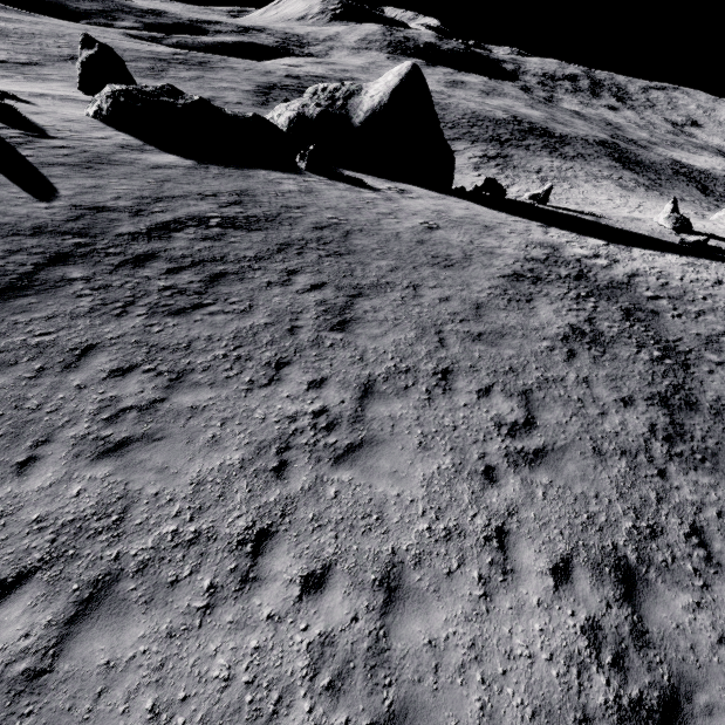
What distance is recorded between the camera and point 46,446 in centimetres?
643

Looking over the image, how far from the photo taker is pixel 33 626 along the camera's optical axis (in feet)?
15.3

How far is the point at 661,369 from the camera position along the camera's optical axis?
11.4 metres

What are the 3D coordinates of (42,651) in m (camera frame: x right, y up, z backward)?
(-3.89, -3.52, -4.50)

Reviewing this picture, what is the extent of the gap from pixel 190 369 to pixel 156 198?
30.0ft

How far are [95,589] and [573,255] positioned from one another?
20.1m

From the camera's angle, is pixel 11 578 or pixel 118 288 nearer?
pixel 11 578

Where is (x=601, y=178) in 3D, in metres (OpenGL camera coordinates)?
(34.32, 26.40, -54.30)

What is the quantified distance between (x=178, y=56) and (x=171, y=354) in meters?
76.4

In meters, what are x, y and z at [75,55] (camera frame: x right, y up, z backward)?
(-38.99, 41.61, -51.28)

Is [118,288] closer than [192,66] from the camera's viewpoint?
Yes

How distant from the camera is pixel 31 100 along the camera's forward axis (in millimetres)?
24905

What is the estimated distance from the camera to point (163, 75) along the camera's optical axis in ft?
168

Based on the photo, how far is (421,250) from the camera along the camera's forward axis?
48.5ft

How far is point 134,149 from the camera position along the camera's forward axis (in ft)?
57.2

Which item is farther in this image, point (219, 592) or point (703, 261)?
point (703, 261)

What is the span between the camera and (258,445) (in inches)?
281

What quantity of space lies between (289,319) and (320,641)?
7248 mm

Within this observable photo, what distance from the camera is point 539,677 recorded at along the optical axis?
5115 millimetres

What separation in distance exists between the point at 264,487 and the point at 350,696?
3.16 meters

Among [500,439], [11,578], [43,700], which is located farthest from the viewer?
[500,439]

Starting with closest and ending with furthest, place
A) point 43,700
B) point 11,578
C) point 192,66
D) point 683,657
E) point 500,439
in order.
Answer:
point 43,700
point 11,578
point 683,657
point 500,439
point 192,66

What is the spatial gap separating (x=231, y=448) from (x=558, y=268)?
1504cm
